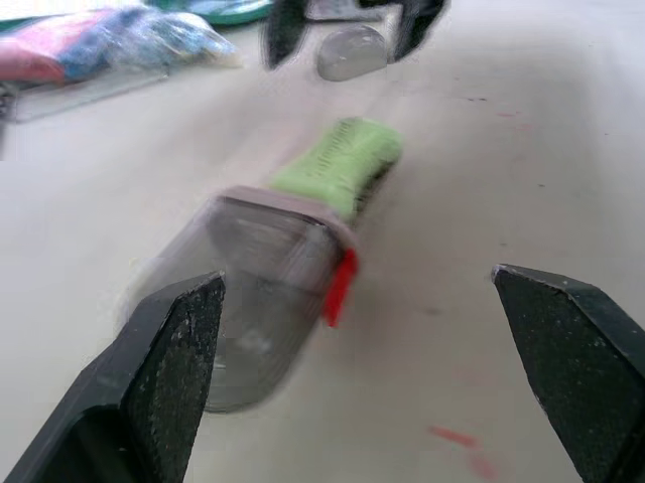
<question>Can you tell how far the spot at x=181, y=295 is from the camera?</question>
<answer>7.6 centimetres</answer>
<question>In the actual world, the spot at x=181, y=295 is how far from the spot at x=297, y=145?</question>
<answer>21.3 centimetres</answer>
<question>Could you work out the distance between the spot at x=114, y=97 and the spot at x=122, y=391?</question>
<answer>41.0 centimetres</answer>
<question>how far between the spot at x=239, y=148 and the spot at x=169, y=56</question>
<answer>19.7 centimetres</answer>
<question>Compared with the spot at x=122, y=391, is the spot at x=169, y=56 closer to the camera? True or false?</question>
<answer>False</answer>
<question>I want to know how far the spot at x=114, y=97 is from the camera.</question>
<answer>38.6 centimetres</answer>
